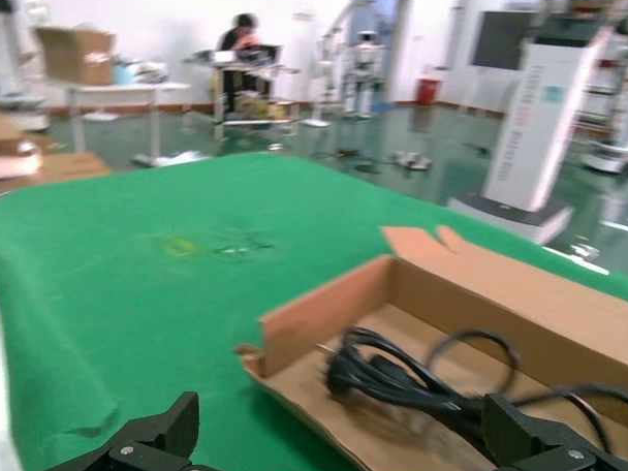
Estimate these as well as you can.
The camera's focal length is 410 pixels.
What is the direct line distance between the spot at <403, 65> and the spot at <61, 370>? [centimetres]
700.8 centimetres

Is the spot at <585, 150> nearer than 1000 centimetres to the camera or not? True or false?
true

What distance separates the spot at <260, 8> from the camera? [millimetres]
4896 millimetres

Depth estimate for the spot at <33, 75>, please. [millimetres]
3514 millimetres

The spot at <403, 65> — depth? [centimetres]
648.3 centimetres

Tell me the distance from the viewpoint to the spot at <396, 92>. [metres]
6.613 metres

